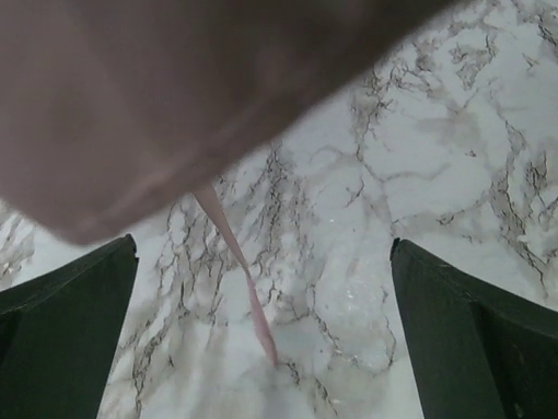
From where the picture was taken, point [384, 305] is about 11.1 inches away.
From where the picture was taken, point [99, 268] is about 4.7 inches away.
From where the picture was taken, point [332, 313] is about 11.3 inches away.
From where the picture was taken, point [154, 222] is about 14.4 inches away.
